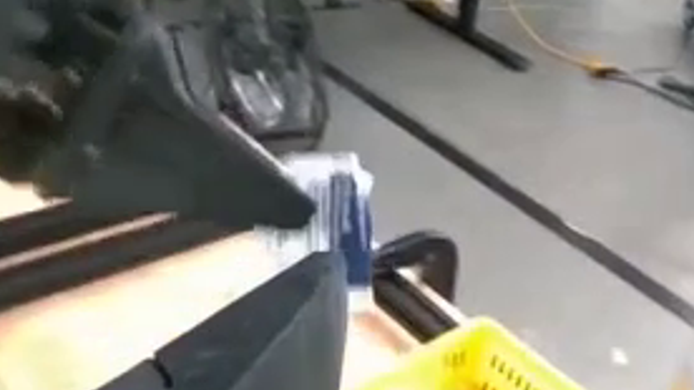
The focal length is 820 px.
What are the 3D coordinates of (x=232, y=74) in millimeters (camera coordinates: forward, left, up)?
(2119, 281, 310)

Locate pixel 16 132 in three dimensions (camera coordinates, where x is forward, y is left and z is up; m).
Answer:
(0.242, 0.091, 0.018)

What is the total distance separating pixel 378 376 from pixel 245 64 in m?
1.736

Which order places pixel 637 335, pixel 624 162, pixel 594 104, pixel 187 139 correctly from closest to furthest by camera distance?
pixel 187 139
pixel 637 335
pixel 624 162
pixel 594 104

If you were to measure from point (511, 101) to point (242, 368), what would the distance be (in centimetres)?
282.6

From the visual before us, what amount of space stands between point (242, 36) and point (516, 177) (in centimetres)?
88.1

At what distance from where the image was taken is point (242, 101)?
212.5 cm

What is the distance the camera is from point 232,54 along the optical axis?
213.6 centimetres

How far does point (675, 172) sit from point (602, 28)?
126.5cm

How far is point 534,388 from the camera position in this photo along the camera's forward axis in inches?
18.95

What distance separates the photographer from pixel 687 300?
1945 mm

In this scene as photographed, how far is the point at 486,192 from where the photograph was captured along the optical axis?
229.6cm

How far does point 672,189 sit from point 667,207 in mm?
115

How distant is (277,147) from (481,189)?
578 millimetres

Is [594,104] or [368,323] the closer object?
[368,323]

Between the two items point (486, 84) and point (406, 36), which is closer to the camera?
point (486, 84)

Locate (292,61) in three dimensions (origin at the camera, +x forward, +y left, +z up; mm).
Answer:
(2155, 133, 351)

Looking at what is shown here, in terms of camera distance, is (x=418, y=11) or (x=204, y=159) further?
(x=418, y=11)

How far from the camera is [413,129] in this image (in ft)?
8.416

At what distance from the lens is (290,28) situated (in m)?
2.203

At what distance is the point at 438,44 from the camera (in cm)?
319.5

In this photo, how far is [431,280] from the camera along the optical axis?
0.618 meters

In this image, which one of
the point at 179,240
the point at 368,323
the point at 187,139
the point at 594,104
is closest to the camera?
the point at 187,139
